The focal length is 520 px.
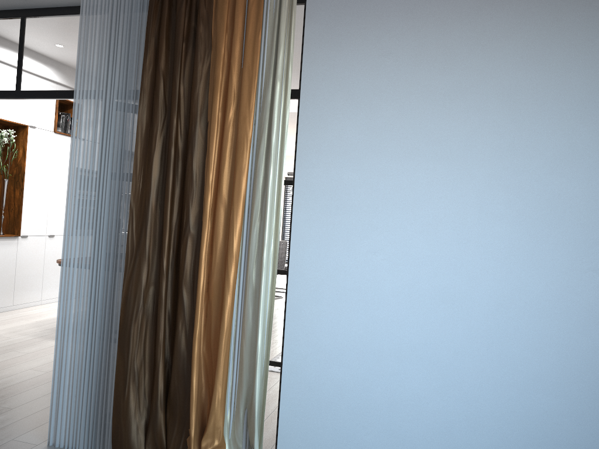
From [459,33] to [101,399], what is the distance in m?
2.74

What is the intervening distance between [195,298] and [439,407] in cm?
135

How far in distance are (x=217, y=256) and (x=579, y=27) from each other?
207 cm

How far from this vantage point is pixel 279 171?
2699 millimetres

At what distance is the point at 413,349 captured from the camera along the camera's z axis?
8.35 ft

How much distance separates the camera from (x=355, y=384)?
8.58 ft

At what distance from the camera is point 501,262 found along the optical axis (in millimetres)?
2451

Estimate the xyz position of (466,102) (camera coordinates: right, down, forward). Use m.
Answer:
(0.81, -0.53, 2.52)

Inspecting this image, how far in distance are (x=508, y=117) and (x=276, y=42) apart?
1.22 meters

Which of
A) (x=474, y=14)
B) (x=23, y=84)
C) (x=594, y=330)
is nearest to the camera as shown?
(x=594, y=330)

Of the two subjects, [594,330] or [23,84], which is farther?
[23,84]

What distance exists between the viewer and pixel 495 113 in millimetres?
2479

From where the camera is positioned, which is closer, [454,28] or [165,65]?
[454,28]

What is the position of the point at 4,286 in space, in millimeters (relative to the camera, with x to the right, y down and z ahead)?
(-3703, 954, 6520)

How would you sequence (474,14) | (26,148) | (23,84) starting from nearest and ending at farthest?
(474,14)
(23,84)
(26,148)

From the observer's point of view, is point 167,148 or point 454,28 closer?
point 454,28

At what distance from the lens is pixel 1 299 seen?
648 centimetres

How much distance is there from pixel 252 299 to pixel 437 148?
1.21 m

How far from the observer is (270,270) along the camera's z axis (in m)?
2.69

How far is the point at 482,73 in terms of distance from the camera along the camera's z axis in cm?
250

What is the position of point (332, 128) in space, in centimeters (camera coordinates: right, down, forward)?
(17, -43, 269)

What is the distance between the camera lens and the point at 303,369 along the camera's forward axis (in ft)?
8.82

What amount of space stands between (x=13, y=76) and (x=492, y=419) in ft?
11.8
